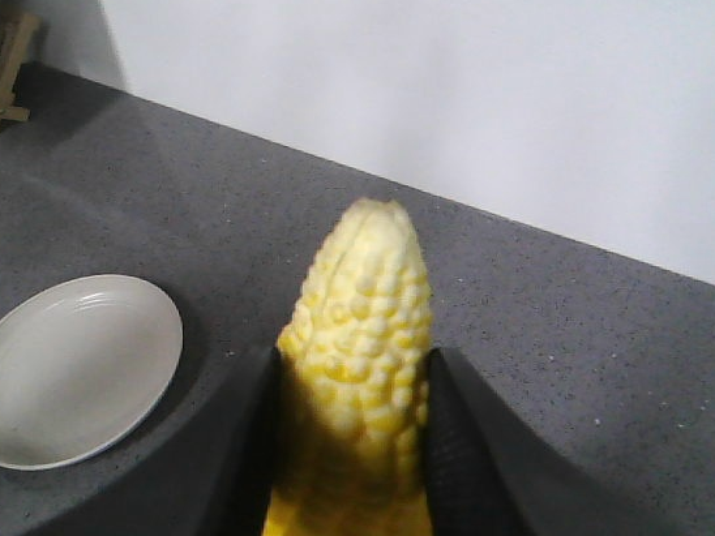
Report the depth value at the spot at pixel (356, 16). Answer in mm. A rough figure will do.
608 millimeters.
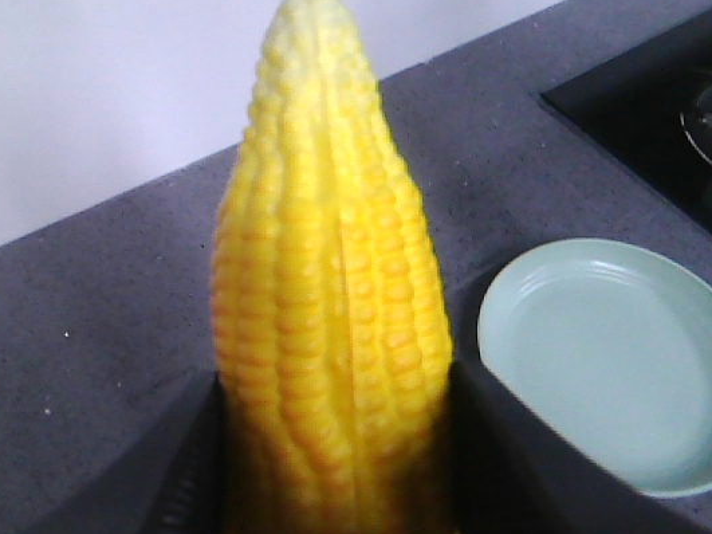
Report the depth value at the spot at pixel (47, 328). Answer in mm. A rough figure will do.
476 millimeters.
